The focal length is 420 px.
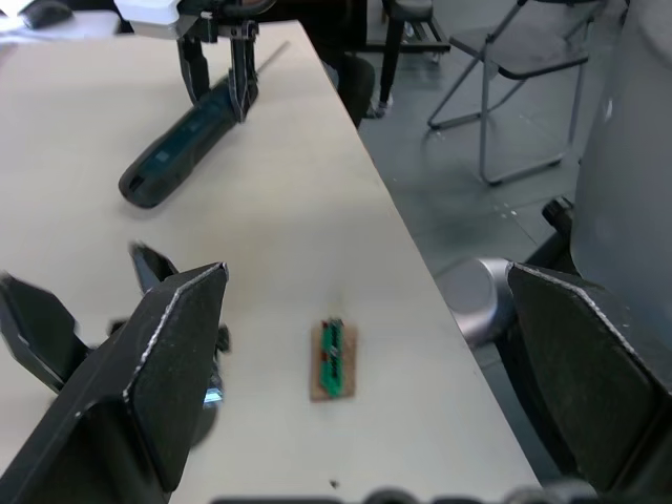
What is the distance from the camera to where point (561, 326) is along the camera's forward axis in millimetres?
77

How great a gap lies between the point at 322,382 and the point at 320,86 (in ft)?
1.129

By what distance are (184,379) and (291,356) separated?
7.39 inches

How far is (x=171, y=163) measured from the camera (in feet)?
1.114

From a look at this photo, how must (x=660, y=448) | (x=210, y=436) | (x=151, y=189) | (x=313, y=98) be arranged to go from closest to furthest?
1. (x=660, y=448)
2. (x=210, y=436)
3. (x=151, y=189)
4. (x=313, y=98)

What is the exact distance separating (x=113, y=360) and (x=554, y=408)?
0.273ft

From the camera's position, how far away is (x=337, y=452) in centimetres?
22.0

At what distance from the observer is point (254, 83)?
37.0 cm

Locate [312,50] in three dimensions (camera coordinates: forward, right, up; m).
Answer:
(0.521, -0.029, 0.252)

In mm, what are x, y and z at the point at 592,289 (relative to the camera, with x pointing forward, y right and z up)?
(75, 47, -7)

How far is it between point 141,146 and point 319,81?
20.9 cm

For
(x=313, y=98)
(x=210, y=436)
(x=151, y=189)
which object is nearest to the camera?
(x=210, y=436)

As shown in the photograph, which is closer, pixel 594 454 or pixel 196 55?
pixel 594 454

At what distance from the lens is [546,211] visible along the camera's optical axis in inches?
22.83

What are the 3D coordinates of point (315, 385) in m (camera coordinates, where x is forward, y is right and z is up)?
(0.242, -0.012, -0.079)

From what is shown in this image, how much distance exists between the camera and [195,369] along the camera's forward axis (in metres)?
0.079

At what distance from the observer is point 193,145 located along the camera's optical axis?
356 mm

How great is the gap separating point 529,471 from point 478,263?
245 millimetres

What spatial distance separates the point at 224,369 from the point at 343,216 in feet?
0.489

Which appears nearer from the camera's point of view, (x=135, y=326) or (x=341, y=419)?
(x=135, y=326)

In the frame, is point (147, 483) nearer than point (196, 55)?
Yes

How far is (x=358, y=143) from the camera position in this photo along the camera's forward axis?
0.396 metres

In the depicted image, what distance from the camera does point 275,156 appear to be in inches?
15.00
